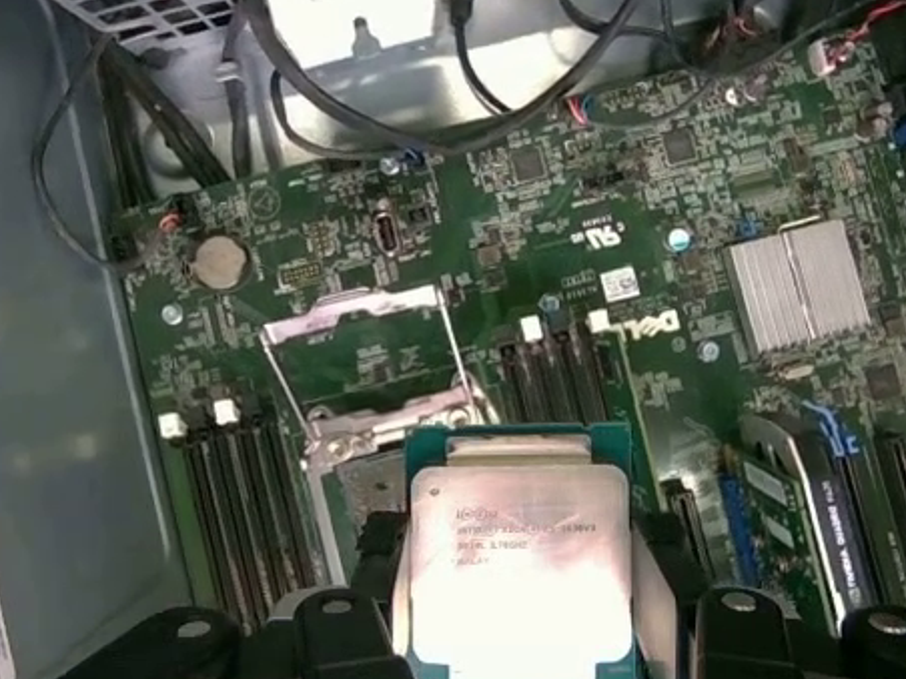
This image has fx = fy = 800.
Which side of the frame should the arm head for if it wants to avoid the motherboard located at x=712, y=277: right or left? -> Left.
If the motherboard located at x=712, y=277 were slid sideways to the farther side edge of the photo, which edge would it reach, left or right? -> Left.
